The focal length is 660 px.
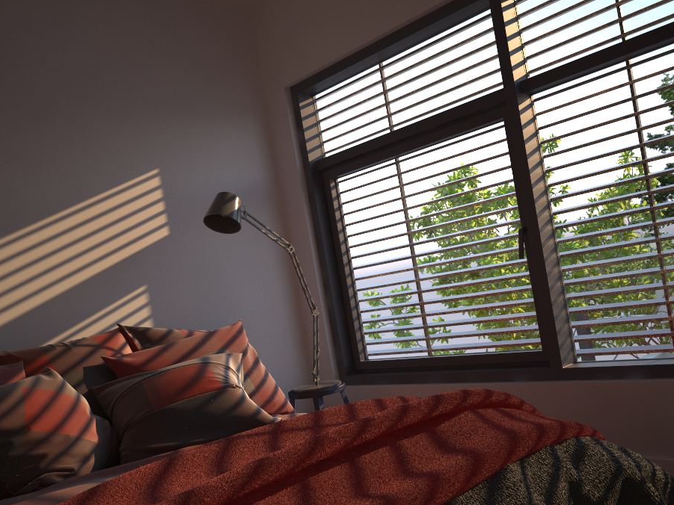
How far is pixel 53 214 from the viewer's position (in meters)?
3.31

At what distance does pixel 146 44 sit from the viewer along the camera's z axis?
385 cm

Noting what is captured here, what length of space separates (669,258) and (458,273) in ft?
3.61

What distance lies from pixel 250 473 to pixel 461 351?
93.0 inches

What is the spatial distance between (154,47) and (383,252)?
1780 millimetres

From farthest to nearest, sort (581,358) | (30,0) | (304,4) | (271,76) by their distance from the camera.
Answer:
(271,76), (304,4), (30,0), (581,358)

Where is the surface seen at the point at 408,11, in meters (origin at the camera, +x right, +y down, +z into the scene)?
(0.37, -1.25, 3.55)

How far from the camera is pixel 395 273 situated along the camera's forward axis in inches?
156

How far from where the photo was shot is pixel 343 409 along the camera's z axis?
7.28 feet

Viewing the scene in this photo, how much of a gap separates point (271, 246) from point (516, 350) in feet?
5.50

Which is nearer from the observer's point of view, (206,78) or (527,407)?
(527,407)

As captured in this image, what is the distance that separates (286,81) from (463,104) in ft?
4.23

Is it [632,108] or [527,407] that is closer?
[527,407]

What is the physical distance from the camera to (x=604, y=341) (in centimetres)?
310

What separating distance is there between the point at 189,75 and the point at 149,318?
1.49 m

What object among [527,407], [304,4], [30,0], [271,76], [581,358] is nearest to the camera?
[527,407]

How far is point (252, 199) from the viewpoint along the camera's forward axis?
4200 mm

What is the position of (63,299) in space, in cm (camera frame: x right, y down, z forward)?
(-136, 23, 327)

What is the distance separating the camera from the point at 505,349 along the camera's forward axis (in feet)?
11.4

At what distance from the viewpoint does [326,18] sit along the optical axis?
13.0 feet

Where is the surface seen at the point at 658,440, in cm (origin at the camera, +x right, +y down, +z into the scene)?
(137, 80, 278)

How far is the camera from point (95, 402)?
110 inches

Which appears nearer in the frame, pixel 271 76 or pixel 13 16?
pixel 13 16
